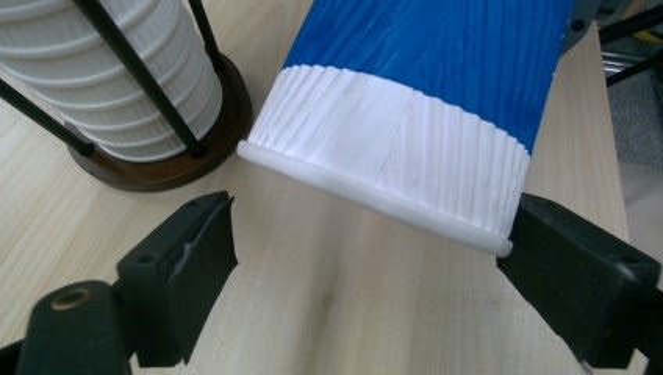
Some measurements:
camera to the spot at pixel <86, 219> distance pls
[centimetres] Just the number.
18.5

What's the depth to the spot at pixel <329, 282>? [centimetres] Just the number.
17.1

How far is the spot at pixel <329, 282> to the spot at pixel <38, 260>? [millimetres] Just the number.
152

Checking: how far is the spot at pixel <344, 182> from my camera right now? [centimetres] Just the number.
6.1

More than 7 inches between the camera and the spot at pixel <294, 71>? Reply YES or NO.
NO

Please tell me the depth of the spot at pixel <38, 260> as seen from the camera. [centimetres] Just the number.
17.5

